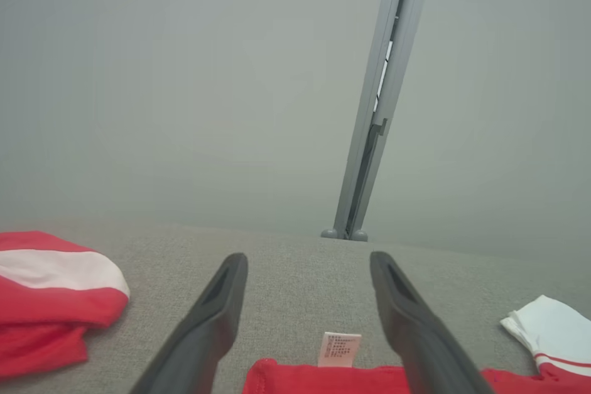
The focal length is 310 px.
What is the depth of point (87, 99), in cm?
58.6
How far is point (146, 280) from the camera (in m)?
0.30
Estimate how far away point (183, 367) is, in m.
0.06
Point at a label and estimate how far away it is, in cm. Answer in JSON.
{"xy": [339, 349], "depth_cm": 22.6}
